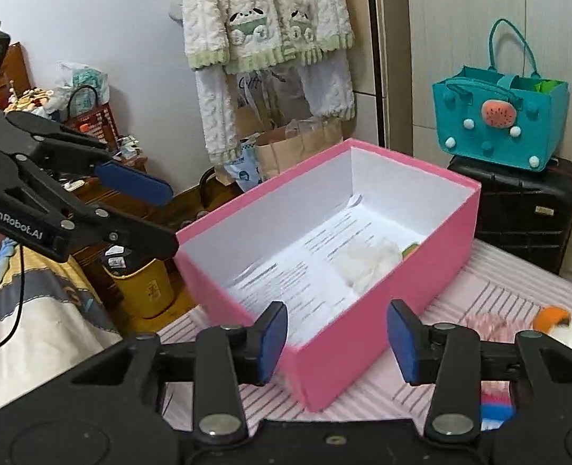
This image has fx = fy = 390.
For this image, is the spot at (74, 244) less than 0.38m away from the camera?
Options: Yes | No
Yes
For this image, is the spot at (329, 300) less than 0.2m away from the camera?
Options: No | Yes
No
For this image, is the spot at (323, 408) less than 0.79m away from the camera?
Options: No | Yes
Yes
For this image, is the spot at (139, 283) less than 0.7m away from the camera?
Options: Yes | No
No
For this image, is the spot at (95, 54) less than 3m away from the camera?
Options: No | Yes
Yes
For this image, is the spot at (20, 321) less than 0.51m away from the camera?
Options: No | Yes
No
